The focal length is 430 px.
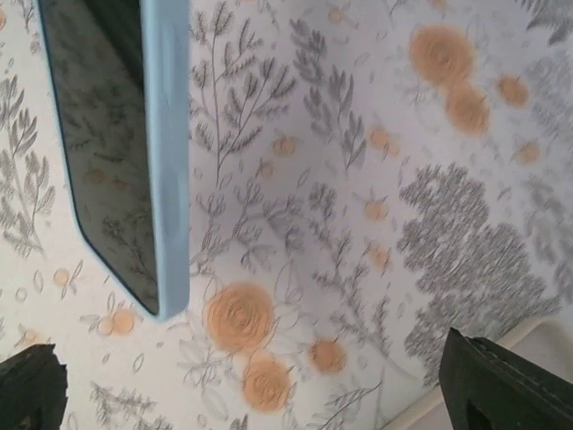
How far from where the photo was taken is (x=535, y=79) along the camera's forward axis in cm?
31.2

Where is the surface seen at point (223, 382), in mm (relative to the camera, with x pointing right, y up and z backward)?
(-36, -94, -237)

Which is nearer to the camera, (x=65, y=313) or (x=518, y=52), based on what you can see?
(x=65, y=313)

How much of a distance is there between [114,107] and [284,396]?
0.189m

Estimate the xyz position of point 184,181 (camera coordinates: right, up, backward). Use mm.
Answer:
(-28, 9, -116)

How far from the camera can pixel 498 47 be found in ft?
1.018

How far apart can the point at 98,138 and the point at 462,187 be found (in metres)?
0.232

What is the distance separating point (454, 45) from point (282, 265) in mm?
195

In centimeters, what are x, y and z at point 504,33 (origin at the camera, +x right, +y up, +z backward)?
(15.4, 12.9, -31.4)

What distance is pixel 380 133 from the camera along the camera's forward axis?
0.281m

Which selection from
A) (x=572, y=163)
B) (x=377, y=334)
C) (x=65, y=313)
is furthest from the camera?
(x=572, y=163)

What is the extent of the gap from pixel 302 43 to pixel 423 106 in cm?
9.0

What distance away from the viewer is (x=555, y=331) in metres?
0.280

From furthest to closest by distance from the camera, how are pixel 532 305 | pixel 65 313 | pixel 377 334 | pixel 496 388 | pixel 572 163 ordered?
pixel 572 163
pixel 532 305
pixel 377 334
pixel 65 313
pixel 496 388

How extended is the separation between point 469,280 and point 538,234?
60 mm

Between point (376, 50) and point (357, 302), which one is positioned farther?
point (376, 50)

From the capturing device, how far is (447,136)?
0.953 feet

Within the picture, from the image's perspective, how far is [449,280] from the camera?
274 millimetres

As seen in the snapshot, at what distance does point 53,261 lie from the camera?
22.9 cm

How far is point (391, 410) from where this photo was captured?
0.253 meters

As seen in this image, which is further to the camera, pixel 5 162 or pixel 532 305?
pixel 532 305

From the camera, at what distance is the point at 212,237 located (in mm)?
249

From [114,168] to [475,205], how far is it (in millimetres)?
235
